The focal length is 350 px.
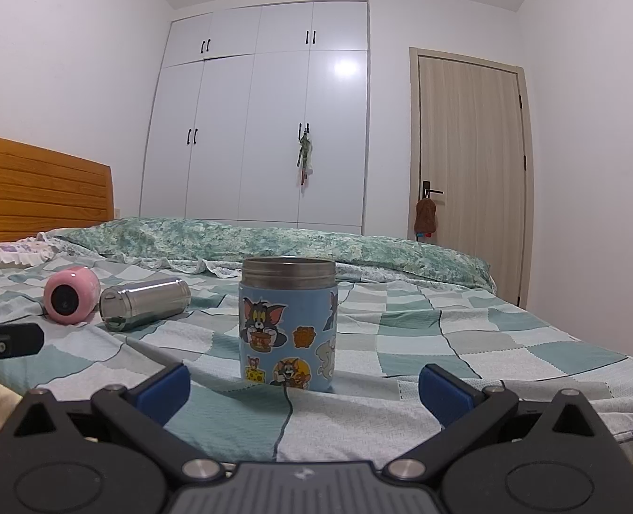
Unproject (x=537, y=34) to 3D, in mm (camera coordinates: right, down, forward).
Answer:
(1589, -1638, 1767)

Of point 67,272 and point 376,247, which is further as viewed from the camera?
point 376,247

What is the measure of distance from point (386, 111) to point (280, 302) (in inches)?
89.76

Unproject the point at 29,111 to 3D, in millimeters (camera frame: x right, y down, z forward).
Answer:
(-1519, -822, 1282)

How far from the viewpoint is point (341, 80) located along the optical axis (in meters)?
2.249

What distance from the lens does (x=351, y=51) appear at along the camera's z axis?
2227mm

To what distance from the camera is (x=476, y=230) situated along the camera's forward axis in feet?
7.123

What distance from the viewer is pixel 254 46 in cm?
231.3

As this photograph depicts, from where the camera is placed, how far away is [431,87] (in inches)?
85.38

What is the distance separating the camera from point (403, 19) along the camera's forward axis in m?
2.164

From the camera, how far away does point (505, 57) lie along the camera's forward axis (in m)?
2.071

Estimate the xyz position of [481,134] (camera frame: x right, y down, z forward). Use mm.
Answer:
(1136, -861, 2141)

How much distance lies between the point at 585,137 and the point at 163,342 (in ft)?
7.011

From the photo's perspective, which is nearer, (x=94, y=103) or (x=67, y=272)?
(x=67, y=272)

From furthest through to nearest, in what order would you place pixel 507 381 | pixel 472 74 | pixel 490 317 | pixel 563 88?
pixel 472 74
pixel 563 88
pixel 490 317
pixel 507 381

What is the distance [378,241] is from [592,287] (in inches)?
49.92

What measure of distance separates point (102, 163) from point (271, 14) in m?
1.702

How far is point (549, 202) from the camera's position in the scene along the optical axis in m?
1.917

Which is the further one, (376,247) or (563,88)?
(563,88)

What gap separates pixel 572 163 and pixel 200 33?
2861 mm

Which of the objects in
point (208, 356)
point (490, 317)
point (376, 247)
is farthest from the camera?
point (376, 247)

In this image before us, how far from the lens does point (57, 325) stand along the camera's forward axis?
1.234 feet

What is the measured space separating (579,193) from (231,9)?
2.860m
